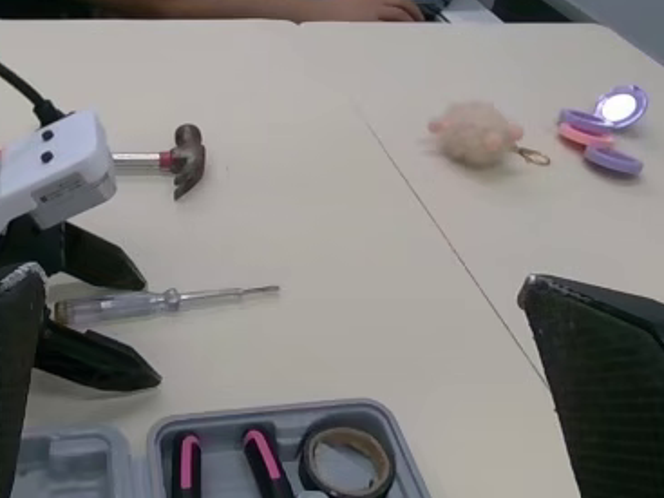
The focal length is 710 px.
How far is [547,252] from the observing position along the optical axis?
522 millimetres

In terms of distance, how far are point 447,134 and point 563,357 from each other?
0.516 m

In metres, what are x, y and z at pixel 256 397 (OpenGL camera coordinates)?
(-0.040, -0.076, -0.366)

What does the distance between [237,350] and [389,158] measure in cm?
25.5

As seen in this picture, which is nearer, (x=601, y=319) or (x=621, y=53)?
(x=601, y=319)

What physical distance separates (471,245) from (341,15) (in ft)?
1.886

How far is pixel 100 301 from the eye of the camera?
0.392 meters

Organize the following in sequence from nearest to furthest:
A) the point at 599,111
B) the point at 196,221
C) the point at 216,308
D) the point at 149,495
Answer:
1. the point at 149,495
2. the point at 216,308
3. the point at 196,221
4. the point at 599,111

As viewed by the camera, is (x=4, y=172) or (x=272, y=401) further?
(x=272, y=401)

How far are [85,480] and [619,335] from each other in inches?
10.61

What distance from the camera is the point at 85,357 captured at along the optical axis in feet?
1.067

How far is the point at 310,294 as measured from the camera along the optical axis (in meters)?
0.438

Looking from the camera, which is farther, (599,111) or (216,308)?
(599,111)

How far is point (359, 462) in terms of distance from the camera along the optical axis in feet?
1.096

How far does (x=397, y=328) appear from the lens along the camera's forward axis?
429 mm

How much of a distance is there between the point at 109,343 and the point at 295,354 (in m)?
0.106

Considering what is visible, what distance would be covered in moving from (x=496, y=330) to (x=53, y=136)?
28.0 centimetres

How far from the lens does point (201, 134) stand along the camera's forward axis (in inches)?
22.17

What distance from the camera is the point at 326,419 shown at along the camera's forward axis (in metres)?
0.341

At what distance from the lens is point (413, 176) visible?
571mm

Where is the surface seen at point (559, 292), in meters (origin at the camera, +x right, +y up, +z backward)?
(0.030, -0.006, -0.099)

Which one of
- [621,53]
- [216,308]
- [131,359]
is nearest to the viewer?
[131,359]

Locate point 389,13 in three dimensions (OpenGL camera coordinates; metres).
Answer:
(0.077, 0.321, -0.990)
